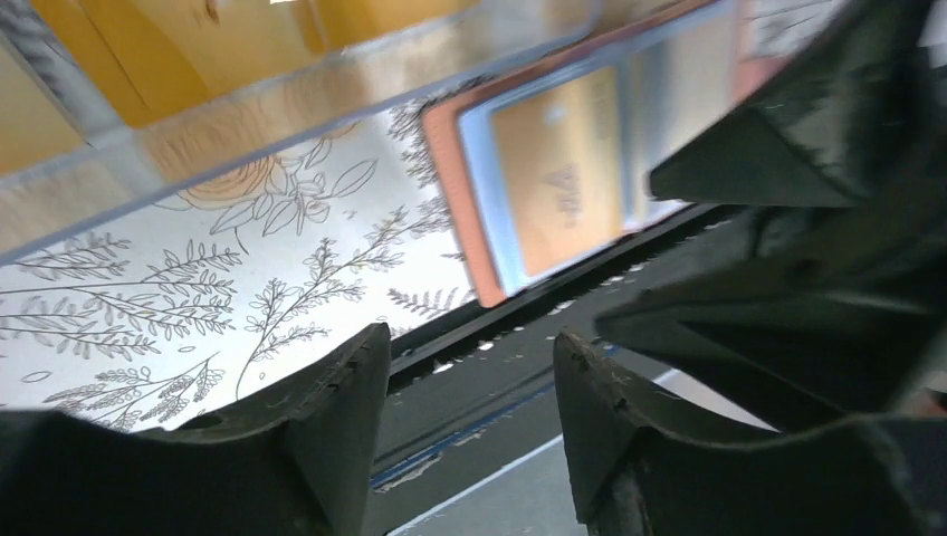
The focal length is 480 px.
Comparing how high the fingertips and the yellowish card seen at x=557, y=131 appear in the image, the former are lower.
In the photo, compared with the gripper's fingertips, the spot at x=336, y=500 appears lower.
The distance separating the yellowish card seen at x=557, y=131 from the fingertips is 0.099 meters.
